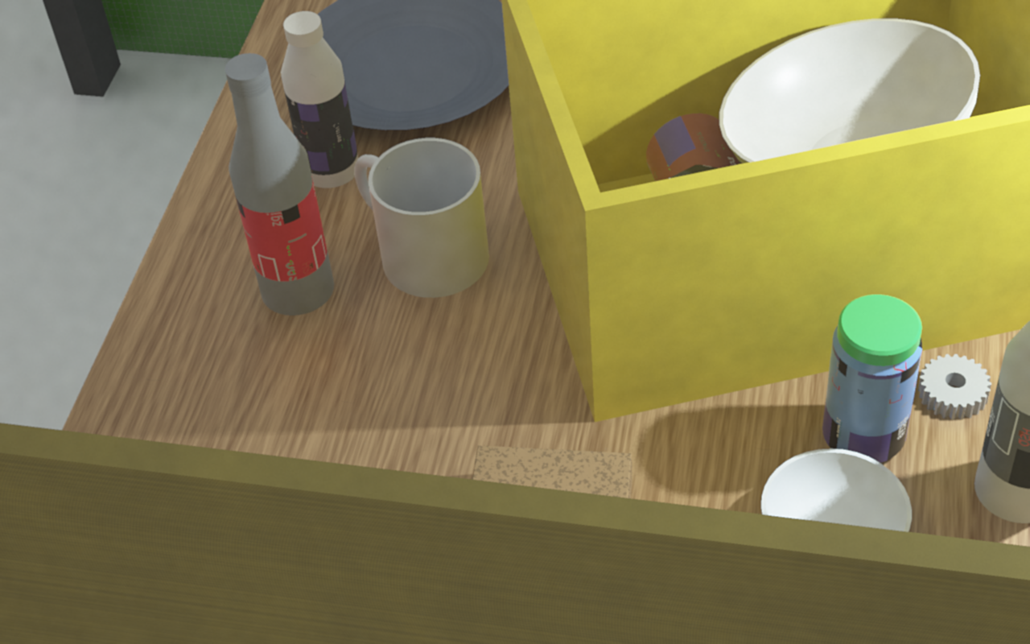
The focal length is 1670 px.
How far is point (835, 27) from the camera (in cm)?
132.1
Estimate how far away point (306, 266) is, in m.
1.308
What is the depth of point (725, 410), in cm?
125.0
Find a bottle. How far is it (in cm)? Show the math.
Location: (318, 101)
Edge pixels: (287, 105), (346, 93)
Apparent size = √((346 − 287)² + (105 − 93)²) = 60 px
Actual size ≈ 5.0 cm
Depth = focal length × actual size / apparent size = 1670 × 5.0 / 60 = 139.2 cm
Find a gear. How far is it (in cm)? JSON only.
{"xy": [949, 396], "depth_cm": 122.6}
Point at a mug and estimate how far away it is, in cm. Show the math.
Location: (433, 237)
Edge pixels: (407, 141), (455, 292)
Apparent size = √((455 − 407)² + (292 − 141)²) = 158 px
Actual size ≈ 12.7 cm
Depth = focal length × actual size / apparent size = 1670 × 12.7 / 158 = 134.2 cm
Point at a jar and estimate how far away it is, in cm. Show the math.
Location: (872, 377)
Edge pixels: (829, 369), (915, 384)
Apparent size = √((915 − 829)² + (384 − 369)²) = 87 px
Actual size ≈ 5.9 cm
Depth = focal length × actual size / apparent size = 1670 × 5.9 / 87 = 113.3 cm
